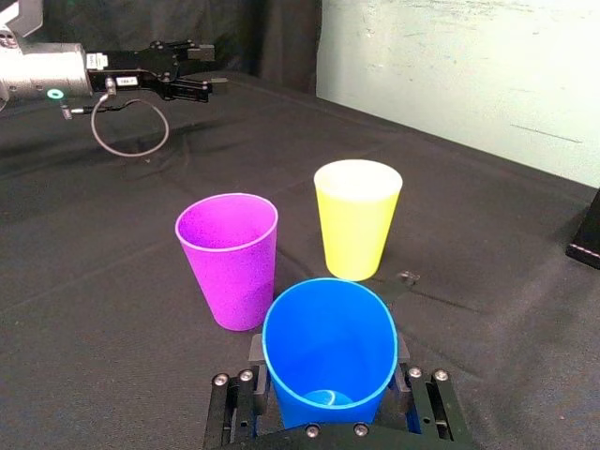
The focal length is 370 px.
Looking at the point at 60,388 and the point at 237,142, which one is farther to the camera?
the point at 237,142

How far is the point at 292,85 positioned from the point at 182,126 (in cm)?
43.1

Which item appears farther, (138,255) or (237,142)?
(237,142)

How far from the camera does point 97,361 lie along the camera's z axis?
0.24 meters

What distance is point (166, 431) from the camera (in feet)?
0.67

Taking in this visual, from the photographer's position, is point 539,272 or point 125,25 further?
point 125,25

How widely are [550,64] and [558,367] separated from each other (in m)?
0.58

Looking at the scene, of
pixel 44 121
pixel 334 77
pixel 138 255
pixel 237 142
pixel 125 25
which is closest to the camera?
pixel 138 255

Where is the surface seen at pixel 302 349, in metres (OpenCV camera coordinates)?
(-0.001, 0.061, 0.189)

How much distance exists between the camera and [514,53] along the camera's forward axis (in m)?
0.65

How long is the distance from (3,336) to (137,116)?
0.47 m

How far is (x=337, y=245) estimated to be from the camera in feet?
0.91

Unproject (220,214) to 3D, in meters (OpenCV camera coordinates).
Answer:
(-0.058, -0.012, 0.258)

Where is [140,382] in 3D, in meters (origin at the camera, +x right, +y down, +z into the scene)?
(-0.103, 0.096, 0.230)

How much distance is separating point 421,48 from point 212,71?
48.5 centimetres

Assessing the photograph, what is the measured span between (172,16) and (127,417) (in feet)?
2.69

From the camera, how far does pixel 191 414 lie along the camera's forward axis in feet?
0.70

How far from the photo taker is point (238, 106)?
67.4 cm

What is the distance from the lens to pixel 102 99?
0.39 meters

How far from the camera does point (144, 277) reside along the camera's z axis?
31.0 centimetres

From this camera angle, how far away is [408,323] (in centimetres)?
26.3

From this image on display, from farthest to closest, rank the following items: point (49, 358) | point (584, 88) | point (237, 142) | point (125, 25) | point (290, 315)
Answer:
point (125, 25), point (584, 88), point (237, 142), point (49, 358), point (290, 315)

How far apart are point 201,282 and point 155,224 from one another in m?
0.16
